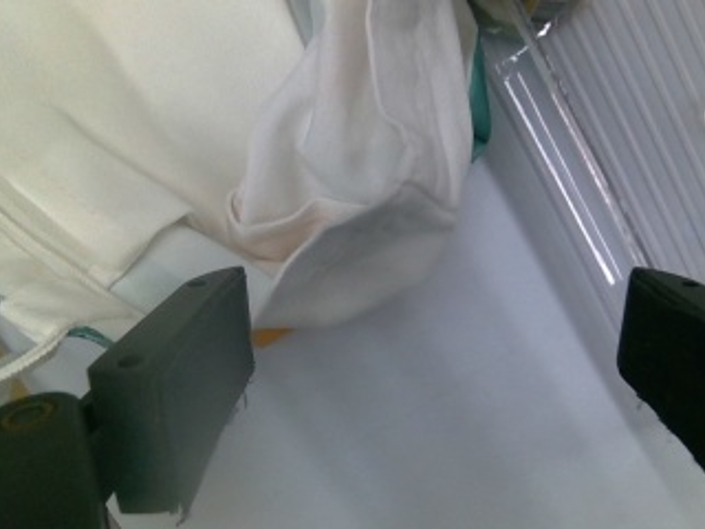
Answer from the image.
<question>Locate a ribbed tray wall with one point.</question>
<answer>column 699, row 142</answer>
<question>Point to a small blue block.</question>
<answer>not found</answer>
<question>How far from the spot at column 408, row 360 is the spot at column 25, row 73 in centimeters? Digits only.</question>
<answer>21</answer>
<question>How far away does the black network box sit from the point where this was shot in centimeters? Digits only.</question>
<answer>not visible</answer>
